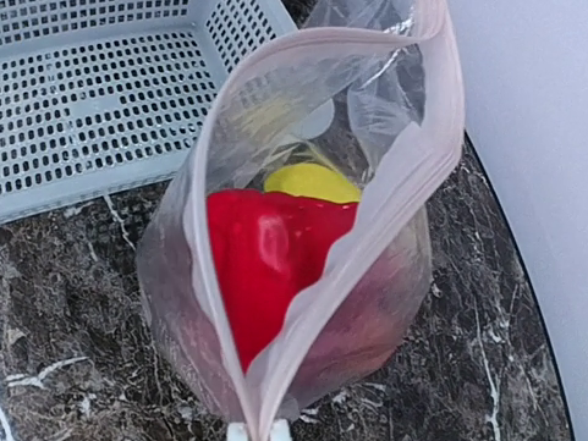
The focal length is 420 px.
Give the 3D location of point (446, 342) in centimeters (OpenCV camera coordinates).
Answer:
(16.6, 13.1, 42.1)

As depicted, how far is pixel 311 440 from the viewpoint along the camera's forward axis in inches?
13.03

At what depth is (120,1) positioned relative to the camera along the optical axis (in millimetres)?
370

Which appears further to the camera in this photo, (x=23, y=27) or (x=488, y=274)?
(x=488, y=274)

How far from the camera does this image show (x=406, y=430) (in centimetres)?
36.6

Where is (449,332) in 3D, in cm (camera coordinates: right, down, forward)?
(17.0, 12.2, 42.6)

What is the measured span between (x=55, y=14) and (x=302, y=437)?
468mm

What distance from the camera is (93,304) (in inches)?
12.00

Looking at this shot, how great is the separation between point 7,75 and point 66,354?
281 millimetres

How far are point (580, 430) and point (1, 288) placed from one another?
0.733 meters

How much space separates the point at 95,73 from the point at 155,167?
7.69 inches

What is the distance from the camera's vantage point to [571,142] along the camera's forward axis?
1.468 feet

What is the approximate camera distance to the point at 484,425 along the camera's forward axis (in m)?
0.402

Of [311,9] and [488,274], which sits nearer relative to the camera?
[488,274]

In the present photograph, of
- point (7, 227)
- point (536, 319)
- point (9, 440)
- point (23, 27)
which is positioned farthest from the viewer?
point (536, 319)

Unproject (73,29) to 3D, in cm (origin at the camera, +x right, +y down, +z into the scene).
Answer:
(-22.7, -20.1, 36.5)

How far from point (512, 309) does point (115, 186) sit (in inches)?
18.68

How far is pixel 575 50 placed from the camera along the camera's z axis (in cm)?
41.0

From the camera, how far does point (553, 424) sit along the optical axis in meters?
0.444

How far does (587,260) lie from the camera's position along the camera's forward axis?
0.452 metres

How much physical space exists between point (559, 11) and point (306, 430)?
0.556m

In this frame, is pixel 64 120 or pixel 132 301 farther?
pixel 64 120

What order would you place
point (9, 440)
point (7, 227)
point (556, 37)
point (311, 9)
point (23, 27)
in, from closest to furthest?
point (9, 440), point (7, 227), point (23, 27), point (556, 37), point (311, 9)
